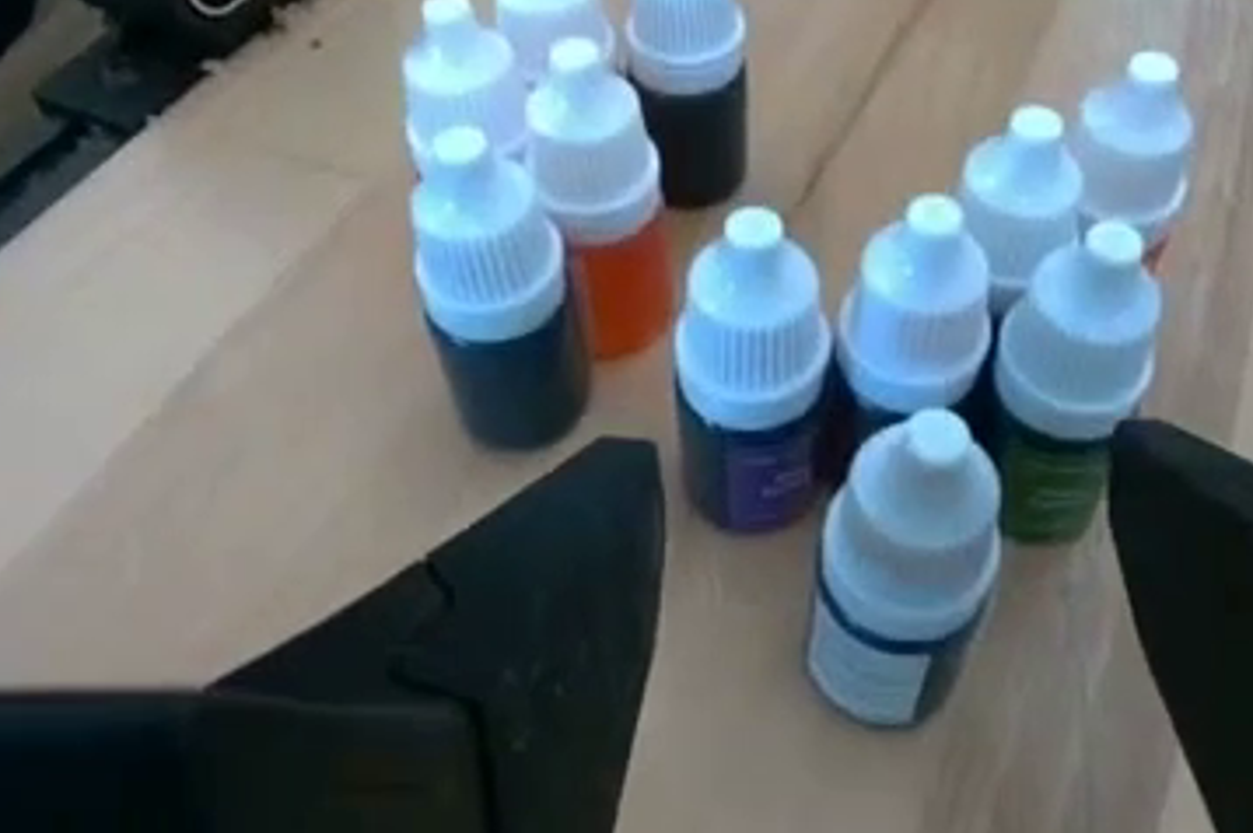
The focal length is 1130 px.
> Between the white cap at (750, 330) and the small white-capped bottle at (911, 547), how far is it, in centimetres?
2.9 centimetres
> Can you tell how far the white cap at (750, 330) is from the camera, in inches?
4.7 inches
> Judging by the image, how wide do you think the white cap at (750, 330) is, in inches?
0.6 inches
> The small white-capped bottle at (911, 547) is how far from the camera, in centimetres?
10.4 centimetres
